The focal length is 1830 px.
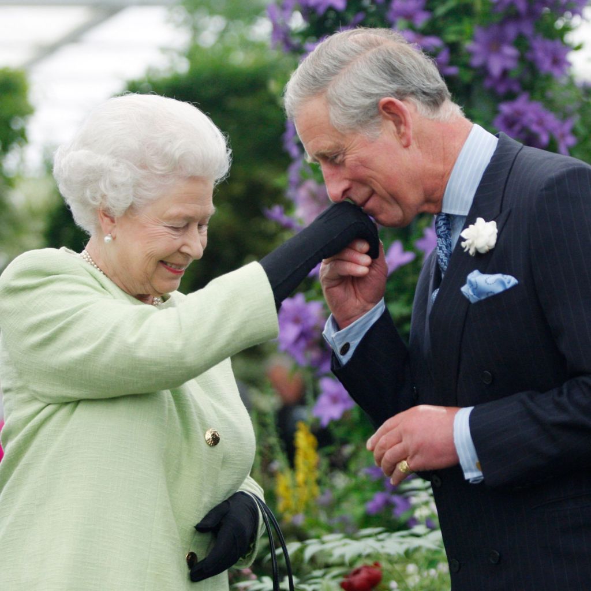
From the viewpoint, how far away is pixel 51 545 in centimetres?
359

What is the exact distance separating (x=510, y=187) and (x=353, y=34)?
0.67m

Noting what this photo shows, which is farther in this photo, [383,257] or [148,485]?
[383,257]

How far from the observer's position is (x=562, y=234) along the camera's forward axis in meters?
3.63

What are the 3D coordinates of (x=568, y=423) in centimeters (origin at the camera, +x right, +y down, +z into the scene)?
(53, 25, 353)

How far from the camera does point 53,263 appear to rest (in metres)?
3.86

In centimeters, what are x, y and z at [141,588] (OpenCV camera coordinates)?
(-31, 59, 365)

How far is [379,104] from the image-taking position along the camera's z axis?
165 inches

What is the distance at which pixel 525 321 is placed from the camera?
3.74 m

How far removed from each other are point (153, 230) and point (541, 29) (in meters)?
4.18

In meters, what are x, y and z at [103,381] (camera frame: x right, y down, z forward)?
(-0.38, 0.17, 3.62)

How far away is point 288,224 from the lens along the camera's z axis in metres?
8.55

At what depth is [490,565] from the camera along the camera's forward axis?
12.9 feet

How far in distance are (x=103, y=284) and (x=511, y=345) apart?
90 centimetres

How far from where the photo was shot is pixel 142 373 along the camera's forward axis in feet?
11.7

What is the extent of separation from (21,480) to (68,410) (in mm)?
172

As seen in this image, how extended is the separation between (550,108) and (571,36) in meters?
0.36

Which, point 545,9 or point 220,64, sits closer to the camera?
point 545,9

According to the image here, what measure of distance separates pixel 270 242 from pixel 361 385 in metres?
13.4

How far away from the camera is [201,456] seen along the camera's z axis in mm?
3988

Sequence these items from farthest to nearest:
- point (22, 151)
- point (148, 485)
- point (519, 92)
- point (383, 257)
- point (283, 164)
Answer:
point (22, 151) → point (283, 164) → point (519, 92) → point (383, 257) → point (148, 485)

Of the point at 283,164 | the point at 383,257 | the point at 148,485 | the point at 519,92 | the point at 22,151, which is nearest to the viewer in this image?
the point at 148,485

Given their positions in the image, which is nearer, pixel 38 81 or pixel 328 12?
pixel 328 12
